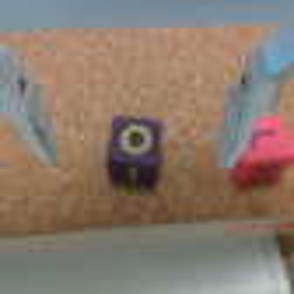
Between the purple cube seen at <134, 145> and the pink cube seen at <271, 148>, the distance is 9.0 centimetres.
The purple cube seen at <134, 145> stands 3.5 centimetres high.
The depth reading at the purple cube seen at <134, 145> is 24.2 centimetres.
